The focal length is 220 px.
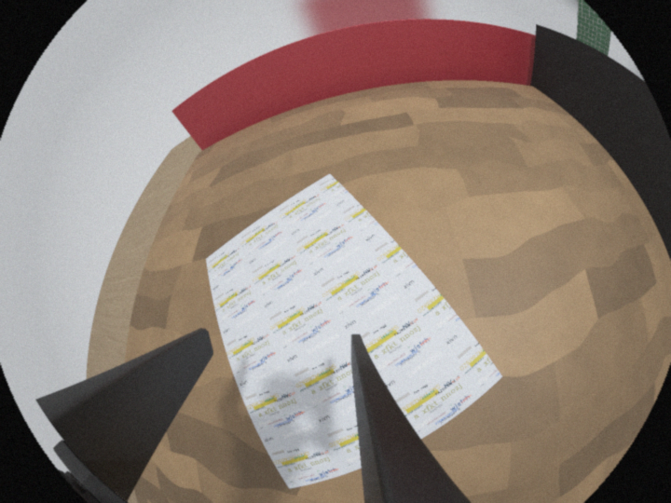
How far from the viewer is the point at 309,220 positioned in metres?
0.251

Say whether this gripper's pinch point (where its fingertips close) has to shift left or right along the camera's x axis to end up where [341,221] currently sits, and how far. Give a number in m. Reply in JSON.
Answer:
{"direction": "right", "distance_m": 0.035}

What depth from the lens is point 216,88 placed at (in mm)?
389

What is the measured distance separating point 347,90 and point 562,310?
58.2 cm

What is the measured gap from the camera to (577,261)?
13.1 centimetres

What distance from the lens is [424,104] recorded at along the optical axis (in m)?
0.323

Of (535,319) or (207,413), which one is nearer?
(535,319)

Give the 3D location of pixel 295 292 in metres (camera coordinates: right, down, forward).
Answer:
(-0.039, 0.040, 0.211)

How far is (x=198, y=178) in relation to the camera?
1.383ft

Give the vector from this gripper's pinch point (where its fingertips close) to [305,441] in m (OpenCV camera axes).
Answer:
(0.003, 0.117, 0.042)

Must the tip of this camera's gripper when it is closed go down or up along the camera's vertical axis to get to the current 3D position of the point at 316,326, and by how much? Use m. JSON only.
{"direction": "down", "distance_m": 0.022}

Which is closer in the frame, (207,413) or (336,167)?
(207,413)

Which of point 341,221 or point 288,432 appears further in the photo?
point 341,221

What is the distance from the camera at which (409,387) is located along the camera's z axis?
141 mm

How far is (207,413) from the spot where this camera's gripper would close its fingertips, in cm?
18.7

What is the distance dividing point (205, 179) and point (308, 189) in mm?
287

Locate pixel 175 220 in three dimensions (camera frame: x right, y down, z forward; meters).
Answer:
(-0.326, -0.064, 0.364)

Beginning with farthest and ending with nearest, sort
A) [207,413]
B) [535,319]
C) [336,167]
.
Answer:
[336,167] → [207,413] → [535,319]

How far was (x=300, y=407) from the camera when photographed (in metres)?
0.154

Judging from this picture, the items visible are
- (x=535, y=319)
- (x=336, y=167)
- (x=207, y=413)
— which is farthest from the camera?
(x=336, y=167)

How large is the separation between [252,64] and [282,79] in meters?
0.087

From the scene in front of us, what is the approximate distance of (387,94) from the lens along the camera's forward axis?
37.5cm

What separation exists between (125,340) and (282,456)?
8.824ft

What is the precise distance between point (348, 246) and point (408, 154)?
15.8cm

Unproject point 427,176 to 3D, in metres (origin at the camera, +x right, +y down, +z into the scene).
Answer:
(0.109, -0.089, 0.236)

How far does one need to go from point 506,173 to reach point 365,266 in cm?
21.9

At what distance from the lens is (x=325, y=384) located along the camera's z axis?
6.31 inches
